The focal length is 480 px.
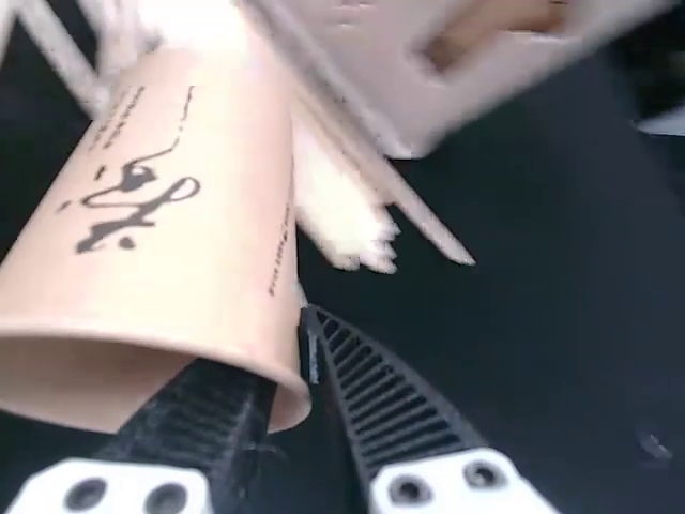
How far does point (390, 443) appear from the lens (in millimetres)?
89

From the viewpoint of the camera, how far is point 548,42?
0.622 feet

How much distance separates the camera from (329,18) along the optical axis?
243mm

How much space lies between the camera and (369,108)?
270mm

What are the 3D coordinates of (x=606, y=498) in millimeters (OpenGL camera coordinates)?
(163, -149, -293)

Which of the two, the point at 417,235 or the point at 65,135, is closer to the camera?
the point at 65,135

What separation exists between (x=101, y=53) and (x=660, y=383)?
39.2 centimetres

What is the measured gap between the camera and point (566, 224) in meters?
0.328

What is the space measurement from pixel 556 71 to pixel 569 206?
0.337ft

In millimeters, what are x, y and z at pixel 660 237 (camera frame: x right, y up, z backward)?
(245, 10, -369)

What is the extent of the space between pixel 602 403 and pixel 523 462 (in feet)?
0.243

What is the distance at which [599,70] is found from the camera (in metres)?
0.380

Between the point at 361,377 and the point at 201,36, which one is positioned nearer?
the point at 361,377

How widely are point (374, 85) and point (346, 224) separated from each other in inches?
2.93

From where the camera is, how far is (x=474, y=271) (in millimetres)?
288

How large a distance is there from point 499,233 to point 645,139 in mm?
185

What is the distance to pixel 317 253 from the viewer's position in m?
0.247

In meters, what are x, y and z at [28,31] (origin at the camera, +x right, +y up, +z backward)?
(-0.133, 0.094, -0.209)

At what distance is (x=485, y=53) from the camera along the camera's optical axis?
208 millimetres

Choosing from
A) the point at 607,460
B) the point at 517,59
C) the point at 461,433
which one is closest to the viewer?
the point at 461,433

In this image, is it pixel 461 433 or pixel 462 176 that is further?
pixel 462 176

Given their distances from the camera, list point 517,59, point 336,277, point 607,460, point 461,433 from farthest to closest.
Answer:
point 607,460 > point 336,277 > point 517,59 > point 461,433

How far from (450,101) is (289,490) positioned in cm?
19.5
